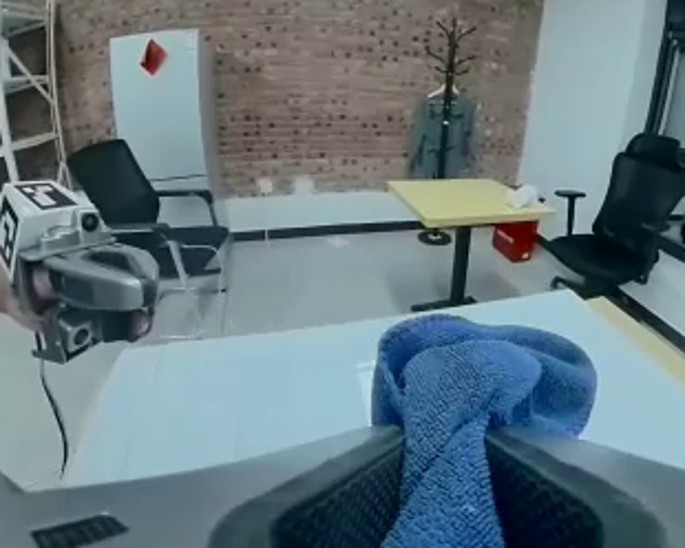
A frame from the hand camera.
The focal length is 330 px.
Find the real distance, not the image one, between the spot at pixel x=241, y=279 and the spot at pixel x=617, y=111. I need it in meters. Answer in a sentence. It's about 2.9 m.
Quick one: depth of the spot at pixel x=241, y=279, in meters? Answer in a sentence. It's 2.4 m away.
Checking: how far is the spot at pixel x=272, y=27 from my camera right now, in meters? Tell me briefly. About 2.2 m.
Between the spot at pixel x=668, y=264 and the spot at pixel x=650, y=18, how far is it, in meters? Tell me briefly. Somewhere around 1.7 m.
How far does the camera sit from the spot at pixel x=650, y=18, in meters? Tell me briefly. Around 1.2 m.
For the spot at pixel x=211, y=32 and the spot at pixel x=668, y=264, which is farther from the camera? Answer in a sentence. The farther one is the spot at pixel x=211, y=32.
